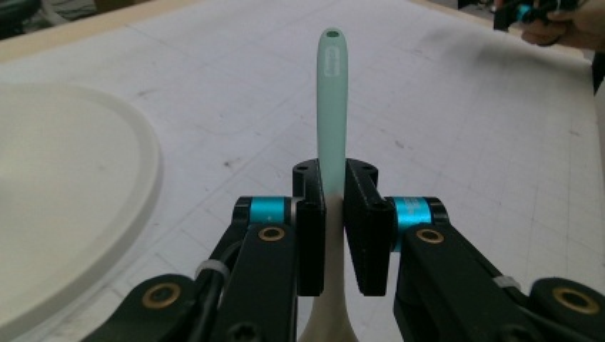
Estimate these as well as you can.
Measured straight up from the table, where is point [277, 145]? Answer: Roughly 0.0 centimetres
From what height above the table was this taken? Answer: Roughly 17.1 centimetres
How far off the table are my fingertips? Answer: Roughly 8.5 centimetres
